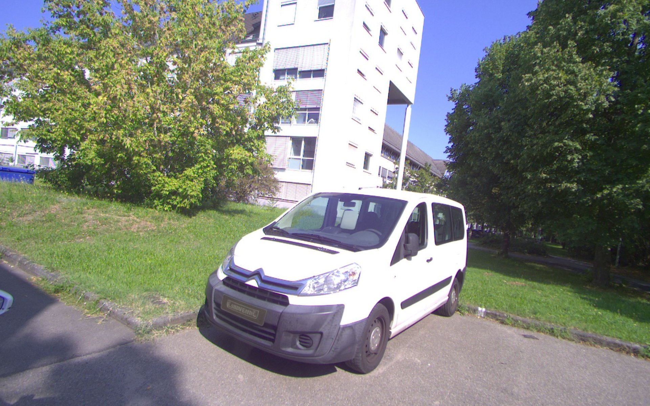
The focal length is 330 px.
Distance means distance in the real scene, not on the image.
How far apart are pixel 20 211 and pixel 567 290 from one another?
1404 centimetres

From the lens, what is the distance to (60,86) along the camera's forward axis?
429 inches

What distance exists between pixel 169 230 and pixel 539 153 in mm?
10711

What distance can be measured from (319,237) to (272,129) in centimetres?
830

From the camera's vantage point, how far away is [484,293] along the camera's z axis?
701 cm

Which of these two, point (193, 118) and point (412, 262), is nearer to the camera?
point (412, 262)

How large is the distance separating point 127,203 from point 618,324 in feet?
39.6

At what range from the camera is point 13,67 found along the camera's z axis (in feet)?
31.1

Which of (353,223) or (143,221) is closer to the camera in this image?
(353,223)

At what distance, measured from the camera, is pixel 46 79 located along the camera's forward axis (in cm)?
982

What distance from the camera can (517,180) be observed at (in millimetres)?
12676

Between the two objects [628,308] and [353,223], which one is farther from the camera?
[628,308]

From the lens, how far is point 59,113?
9890mm

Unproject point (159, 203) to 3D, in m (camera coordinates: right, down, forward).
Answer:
(-5.17, -0.26, 10.36)

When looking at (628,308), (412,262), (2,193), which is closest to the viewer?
(412,262)

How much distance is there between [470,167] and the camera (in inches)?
817

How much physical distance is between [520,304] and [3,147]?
189ft

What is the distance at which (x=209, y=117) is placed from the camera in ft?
34.8

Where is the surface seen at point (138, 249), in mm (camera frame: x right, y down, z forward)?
(-3702, 718, 6597)

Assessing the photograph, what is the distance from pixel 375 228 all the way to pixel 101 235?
6247mm

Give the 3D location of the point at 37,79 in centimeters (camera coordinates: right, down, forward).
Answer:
(-813, -358, 940)

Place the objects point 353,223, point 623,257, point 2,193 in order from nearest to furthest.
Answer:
point 353,223
point 2,193
point 623,257

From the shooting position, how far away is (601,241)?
9.48 m
